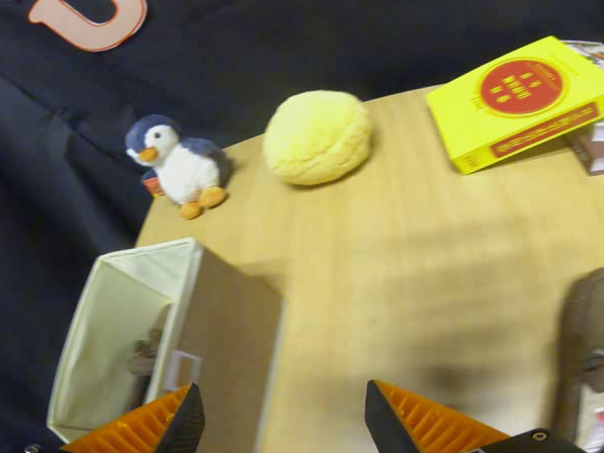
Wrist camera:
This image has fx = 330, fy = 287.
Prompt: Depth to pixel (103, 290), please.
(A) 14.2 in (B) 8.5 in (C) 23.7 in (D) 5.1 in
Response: (A)

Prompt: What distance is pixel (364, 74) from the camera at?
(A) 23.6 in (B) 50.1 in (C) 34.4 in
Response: (A)

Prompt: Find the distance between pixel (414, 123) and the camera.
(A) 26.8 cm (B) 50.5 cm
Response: (B)

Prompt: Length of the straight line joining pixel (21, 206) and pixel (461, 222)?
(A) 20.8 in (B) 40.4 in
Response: (B)

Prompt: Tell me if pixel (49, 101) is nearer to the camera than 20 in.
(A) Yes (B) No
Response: (B)

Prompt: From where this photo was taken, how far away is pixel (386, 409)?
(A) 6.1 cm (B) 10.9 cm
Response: (B)

